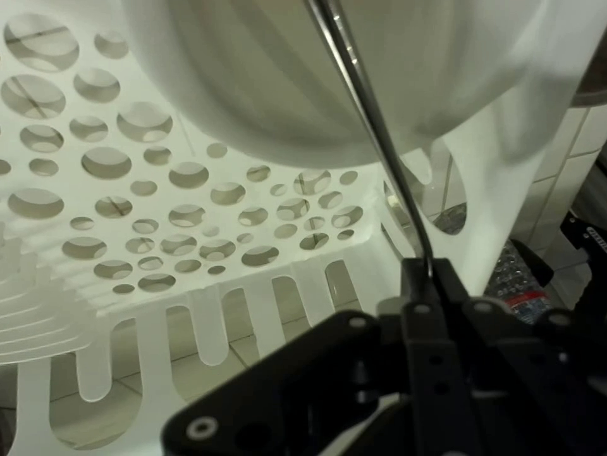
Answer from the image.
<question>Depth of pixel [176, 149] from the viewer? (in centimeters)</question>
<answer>25.7</answer>
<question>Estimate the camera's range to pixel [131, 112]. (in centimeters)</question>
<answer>23.6</answer>
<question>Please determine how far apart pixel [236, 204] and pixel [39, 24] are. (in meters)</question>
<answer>0.140</answer>
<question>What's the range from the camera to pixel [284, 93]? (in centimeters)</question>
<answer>14.0</answer>
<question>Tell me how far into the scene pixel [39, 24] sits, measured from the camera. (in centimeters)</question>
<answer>19.4</answer>
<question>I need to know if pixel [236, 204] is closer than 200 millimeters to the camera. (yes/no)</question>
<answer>No</answer>
